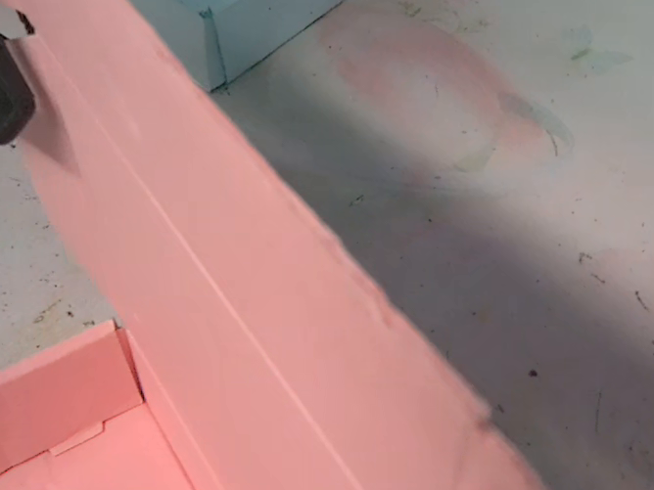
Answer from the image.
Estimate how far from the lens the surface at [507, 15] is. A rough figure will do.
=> 0.41 meters
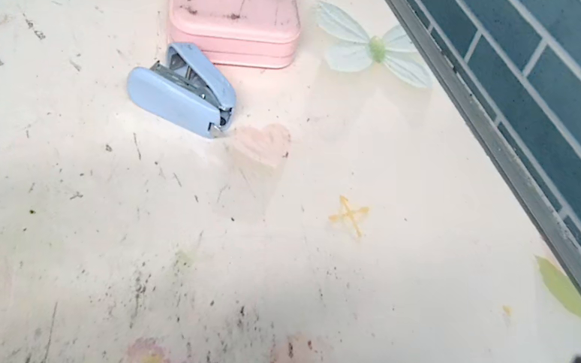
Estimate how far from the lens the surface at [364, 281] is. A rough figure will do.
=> 0.28 meters
